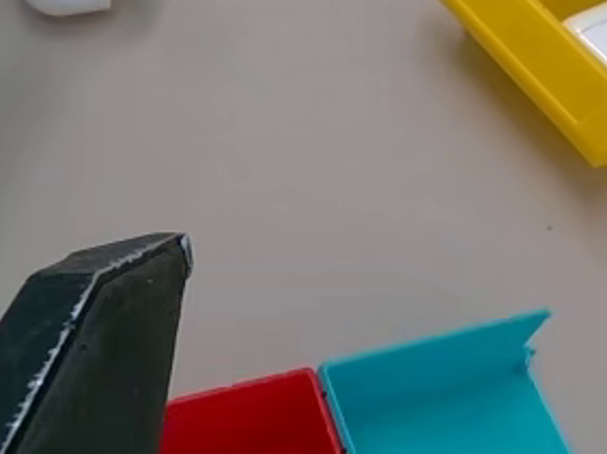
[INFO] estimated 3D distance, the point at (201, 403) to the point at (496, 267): 131 mm
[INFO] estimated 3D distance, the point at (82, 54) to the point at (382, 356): 188 mm
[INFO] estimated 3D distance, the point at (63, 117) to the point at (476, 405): 181 mm
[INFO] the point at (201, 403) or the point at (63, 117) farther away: The point at (63, 117)
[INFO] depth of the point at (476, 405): 251 mm
